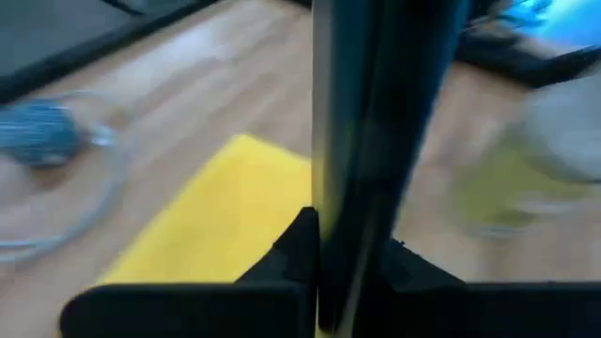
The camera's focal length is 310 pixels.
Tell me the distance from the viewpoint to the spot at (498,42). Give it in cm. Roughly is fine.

45 centimetres.

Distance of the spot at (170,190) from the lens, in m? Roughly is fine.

Estimated at 0.29 metres.

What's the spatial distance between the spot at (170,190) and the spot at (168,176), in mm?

Around 18 millimetres, point to point.

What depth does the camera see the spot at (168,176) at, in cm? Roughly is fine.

30 centimetres.

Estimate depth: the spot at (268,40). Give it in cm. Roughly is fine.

It's 48 centimetres away.

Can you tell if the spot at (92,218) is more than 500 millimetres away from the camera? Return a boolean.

False

